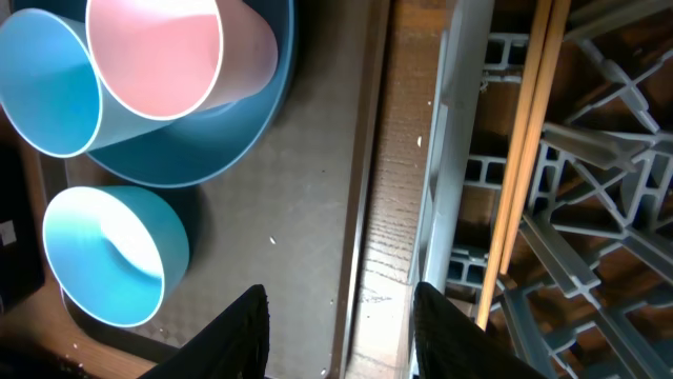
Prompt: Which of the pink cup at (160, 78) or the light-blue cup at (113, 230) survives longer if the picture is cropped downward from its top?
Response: the light-blue cup

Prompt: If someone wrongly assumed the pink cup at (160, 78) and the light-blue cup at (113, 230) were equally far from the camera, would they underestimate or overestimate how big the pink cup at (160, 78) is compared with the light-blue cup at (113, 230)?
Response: overestimate

